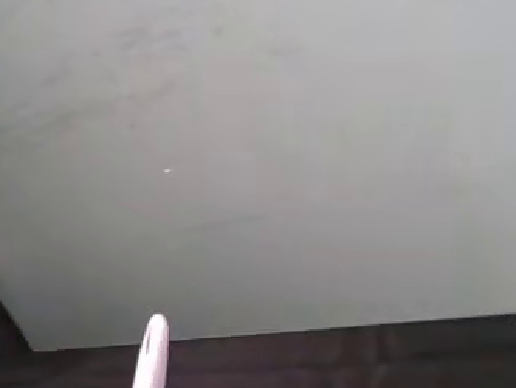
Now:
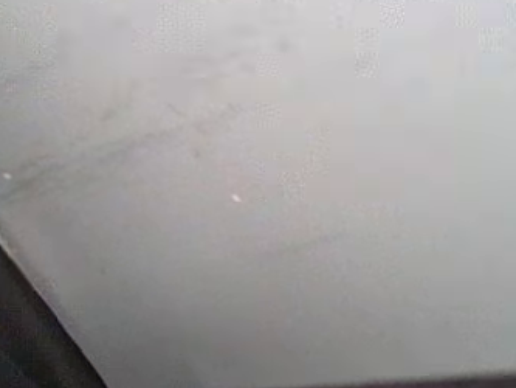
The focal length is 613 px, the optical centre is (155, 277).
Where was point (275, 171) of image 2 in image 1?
[203, 147]
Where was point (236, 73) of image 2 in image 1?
[173, 51]
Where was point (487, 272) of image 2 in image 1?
[386, 251]
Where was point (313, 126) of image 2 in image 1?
[241, 107]
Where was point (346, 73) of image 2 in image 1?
[273, 60]
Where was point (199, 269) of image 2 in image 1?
[127, 237]
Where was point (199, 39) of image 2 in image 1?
[140, 15]
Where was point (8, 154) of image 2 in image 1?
out of view
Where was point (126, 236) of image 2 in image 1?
[59, 202]
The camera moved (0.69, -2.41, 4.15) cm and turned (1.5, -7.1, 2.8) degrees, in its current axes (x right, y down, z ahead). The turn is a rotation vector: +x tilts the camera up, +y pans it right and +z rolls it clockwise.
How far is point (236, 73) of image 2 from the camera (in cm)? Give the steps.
Same point in image 1: (173, 51)
Lens distortion: small
Corrected for the turn = (173, 51) rotated by (-1.5, 7.1, -2.8) degrees = (238, 64)
Disparity in y = 64 − 73 = -9 px, too small to triangulate
Estimated depth ≈ 65.6 cm
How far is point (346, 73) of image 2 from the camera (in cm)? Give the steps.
Same point in image 1: (273, 60)
Lens distortion: small
Corrected for the turn = (273, 60) rotated by (-1.5, 7.1, -2.8) degrees = (342, 64)
Disparity in y = 64 − 73 = -9 px, too small to triangulate
Estimated depth ≈ 60.7 cm
